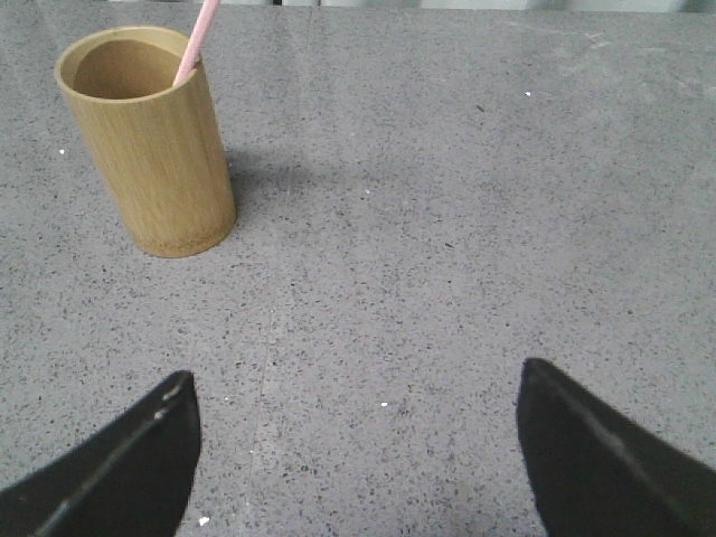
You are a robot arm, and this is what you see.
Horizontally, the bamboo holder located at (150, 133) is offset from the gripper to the left.
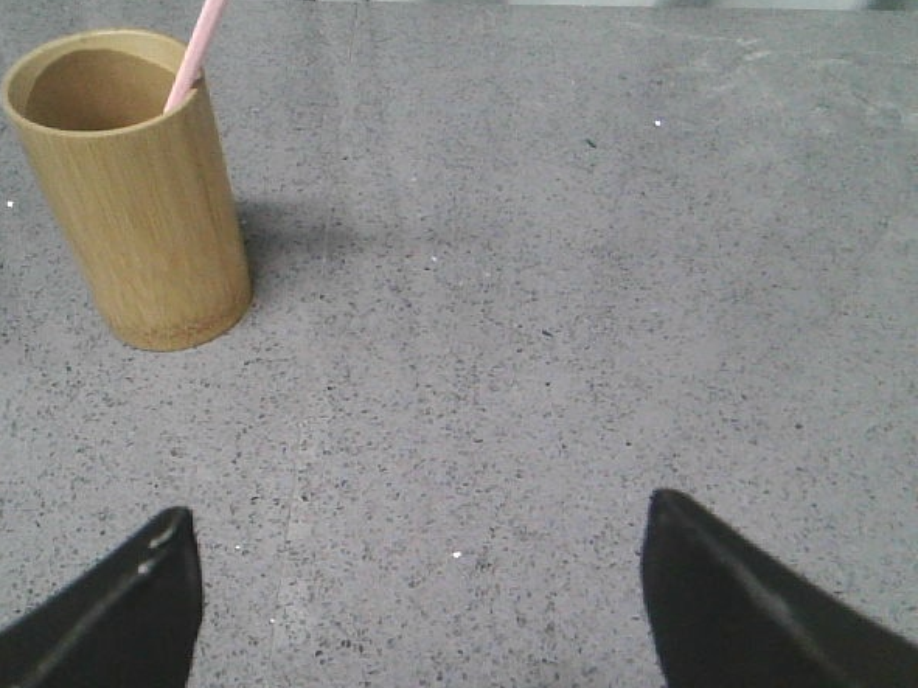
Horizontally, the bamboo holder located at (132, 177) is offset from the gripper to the left.
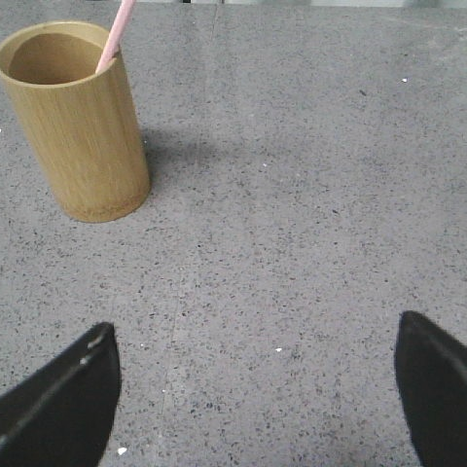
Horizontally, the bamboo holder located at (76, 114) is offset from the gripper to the left.
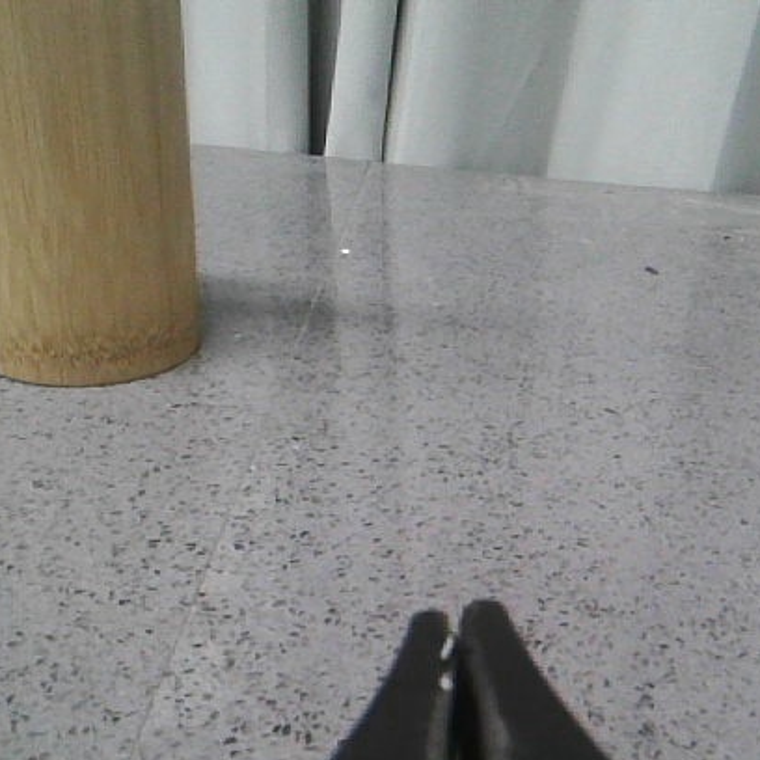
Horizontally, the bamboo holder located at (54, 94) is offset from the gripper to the left.
